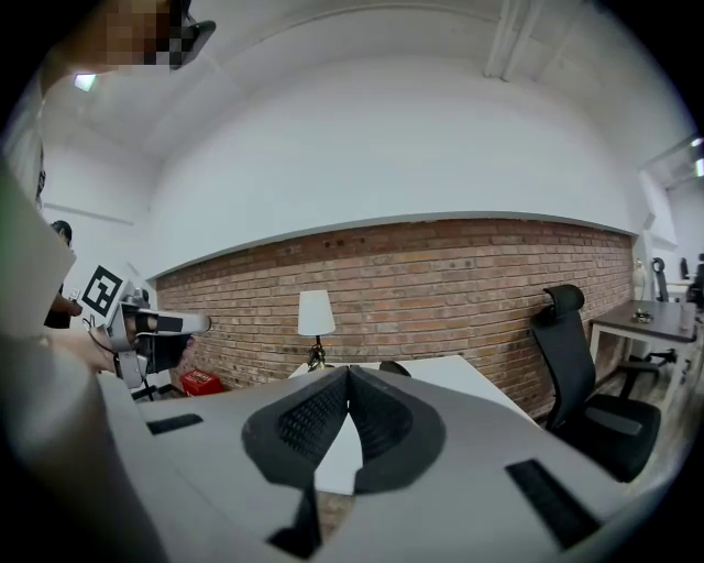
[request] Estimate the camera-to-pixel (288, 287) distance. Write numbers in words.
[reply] Nine hundred thirty-two millimetres
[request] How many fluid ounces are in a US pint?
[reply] 16 fluid ounces
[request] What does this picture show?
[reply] It shows a gripper's fisheye view of a white, brick-walled room with a table, a lamp, an office chair and part of a person on the left.
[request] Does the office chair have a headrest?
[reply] Yes, it has a black headrest on top.
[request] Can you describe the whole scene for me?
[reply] A wide fisheye view from a gripper shows a bright room with a brick lower wall and a plain white wall above it. A lamp with a white shade stands by a white table, and a black office chair sits near a dark-topped desk on the right. On the left are part of a person and another gripper-like device with a black-and-white square marker.
